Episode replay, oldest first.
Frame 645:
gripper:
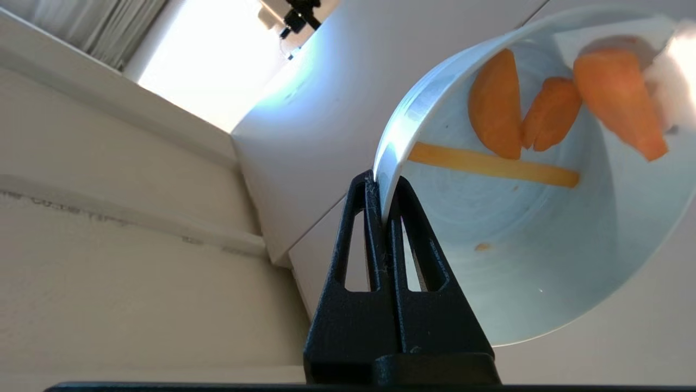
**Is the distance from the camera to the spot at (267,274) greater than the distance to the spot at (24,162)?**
Yes

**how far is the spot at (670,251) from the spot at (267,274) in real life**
465mm

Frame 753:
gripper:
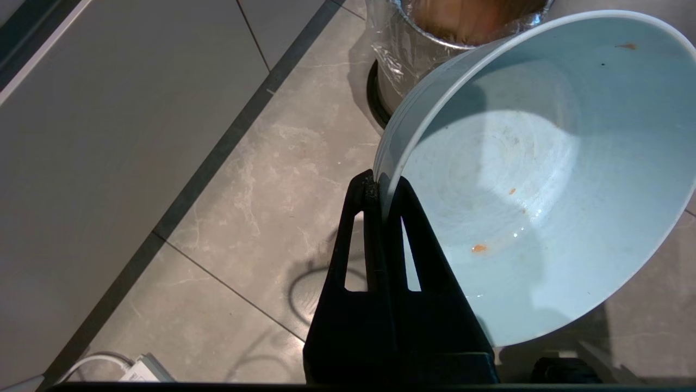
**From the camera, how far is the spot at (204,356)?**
619mm

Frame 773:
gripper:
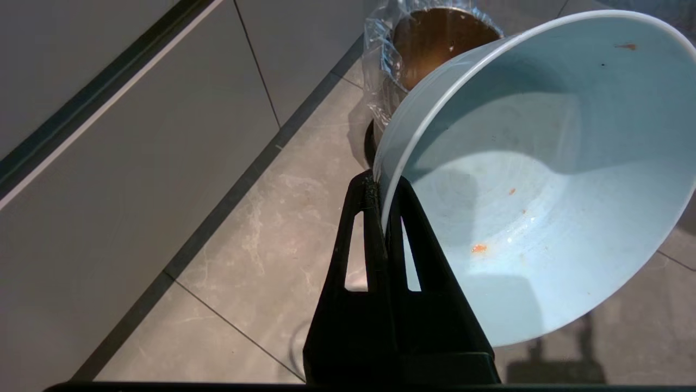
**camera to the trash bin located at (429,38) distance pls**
600mm

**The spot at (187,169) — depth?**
520mm

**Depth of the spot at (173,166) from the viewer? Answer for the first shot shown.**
551mm

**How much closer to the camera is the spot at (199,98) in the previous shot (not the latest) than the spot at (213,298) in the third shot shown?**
206mm

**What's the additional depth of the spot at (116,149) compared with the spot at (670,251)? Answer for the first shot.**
211mm

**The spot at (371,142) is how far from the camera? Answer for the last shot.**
795mm

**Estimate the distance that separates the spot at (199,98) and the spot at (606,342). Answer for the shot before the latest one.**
782mm

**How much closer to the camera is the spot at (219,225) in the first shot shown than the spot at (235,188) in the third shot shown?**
247mm

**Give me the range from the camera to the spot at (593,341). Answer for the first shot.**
270mm

